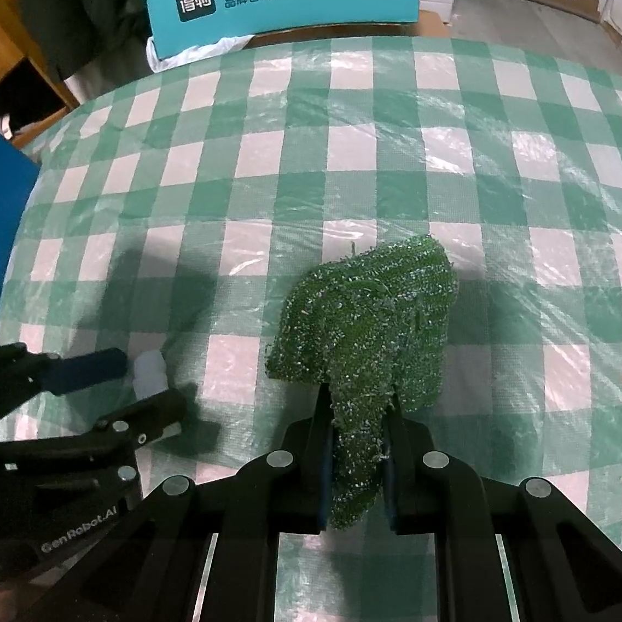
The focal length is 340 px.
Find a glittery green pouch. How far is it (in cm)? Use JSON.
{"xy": [362, 326], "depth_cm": 10.5}
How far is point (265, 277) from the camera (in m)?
0.178
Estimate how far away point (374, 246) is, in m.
0.177
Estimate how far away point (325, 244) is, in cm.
18.0
